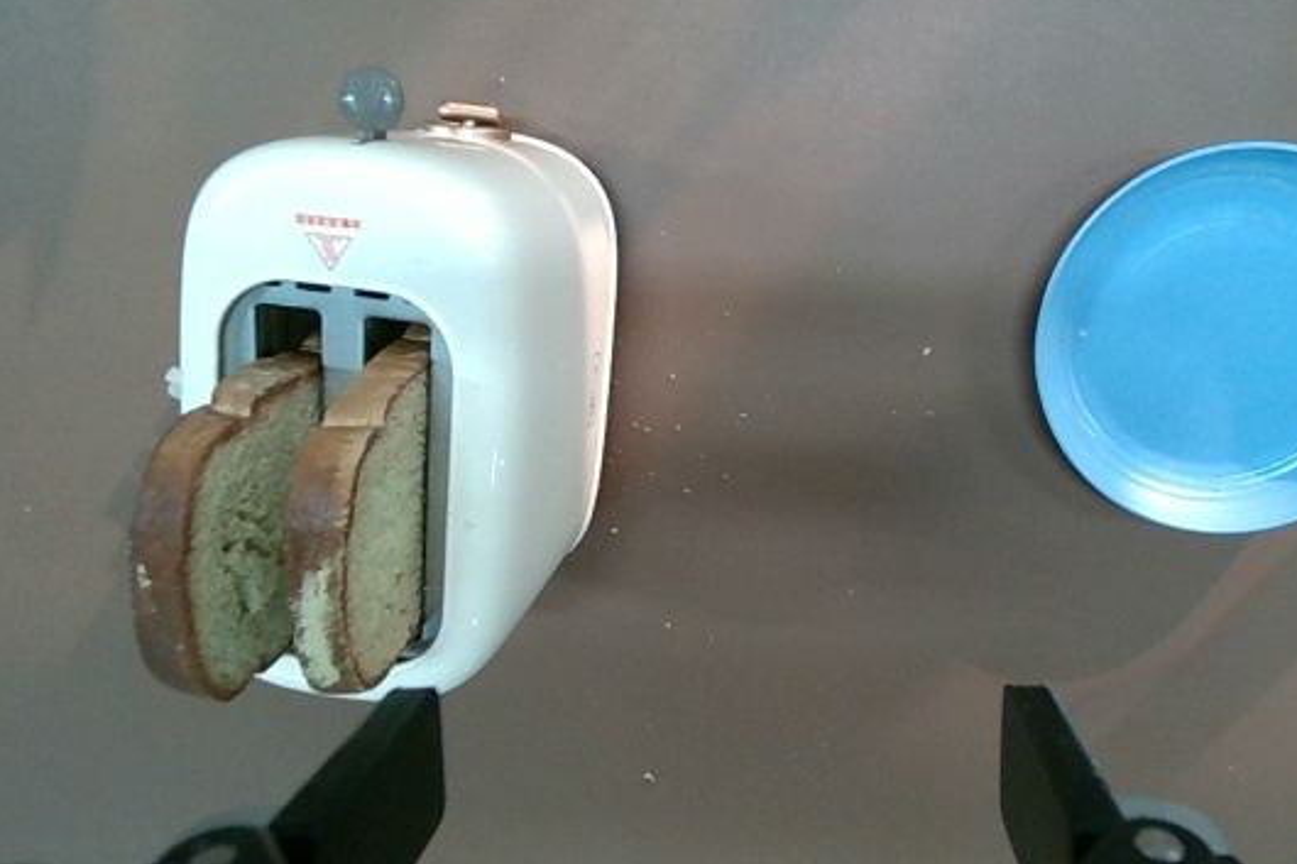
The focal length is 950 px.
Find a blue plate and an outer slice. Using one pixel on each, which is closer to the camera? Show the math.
Blue plate: pixel (1244, 336), depth ≈ 48.7 cm
Outer slice: pixel (209, 605), depth ≈ 30.6 cm
Compare the depths: 30.6 < 48.7
Closer to the camera: outer slice
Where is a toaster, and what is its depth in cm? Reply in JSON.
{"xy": [461, 226], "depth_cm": 33.8}
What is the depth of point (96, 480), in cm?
54.5
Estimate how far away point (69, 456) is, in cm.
54.2
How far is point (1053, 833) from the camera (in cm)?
11.9
